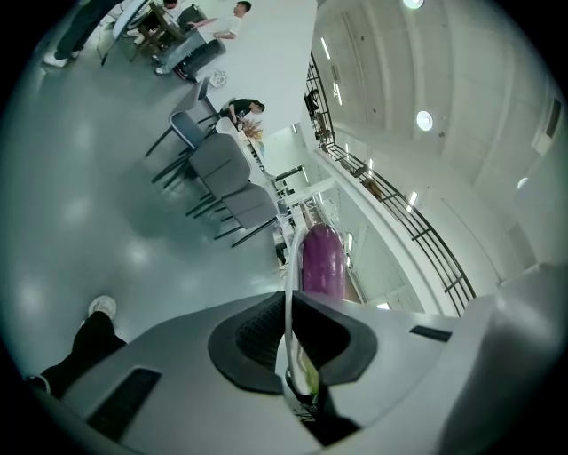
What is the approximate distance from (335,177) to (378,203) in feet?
5.755

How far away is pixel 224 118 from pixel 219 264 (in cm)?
153.9

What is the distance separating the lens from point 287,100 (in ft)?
9.702

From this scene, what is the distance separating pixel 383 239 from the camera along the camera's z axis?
262.1cm

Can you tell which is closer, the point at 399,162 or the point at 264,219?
the point at 264,219

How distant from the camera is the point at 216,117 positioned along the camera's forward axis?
281.3 centimetres

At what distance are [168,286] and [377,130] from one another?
8498mm

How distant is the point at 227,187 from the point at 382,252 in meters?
4.209

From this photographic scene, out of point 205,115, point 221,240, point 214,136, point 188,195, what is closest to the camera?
point 214,136

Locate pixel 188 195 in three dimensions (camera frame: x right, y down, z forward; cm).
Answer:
(-109.8, -35.3, 130.2)

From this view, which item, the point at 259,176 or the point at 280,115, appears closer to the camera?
the point at 259,176

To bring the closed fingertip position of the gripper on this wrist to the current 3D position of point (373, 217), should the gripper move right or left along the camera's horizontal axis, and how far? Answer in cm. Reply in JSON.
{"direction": "right", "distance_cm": 216.1}

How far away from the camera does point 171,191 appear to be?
1081 mm

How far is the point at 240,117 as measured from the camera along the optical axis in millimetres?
2135

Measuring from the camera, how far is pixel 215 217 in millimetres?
1665

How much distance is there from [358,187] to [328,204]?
1017mm

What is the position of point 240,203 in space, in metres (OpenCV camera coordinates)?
(-0.409, -0.199, 1.151)

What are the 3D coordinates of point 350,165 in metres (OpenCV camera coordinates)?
(2.465, -2.337, 4.640)

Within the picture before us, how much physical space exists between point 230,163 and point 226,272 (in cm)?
121.6

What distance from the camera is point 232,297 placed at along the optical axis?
138.2 centimetres

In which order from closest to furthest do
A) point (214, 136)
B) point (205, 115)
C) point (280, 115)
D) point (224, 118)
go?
point (214, 136) < point (224, 118) < point (205, 115) < point (280, 115)

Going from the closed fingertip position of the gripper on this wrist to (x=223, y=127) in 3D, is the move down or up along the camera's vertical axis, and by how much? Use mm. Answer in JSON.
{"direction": "up", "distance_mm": 864}

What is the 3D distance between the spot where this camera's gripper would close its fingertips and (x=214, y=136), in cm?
108.2

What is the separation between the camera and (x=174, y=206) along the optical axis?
1069 mm

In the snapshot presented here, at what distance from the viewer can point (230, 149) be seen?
2.615 feet

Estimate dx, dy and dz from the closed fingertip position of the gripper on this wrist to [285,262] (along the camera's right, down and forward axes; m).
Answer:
(-0.029, 0.947, 3.514)

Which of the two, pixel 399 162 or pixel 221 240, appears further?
pixel 399 162
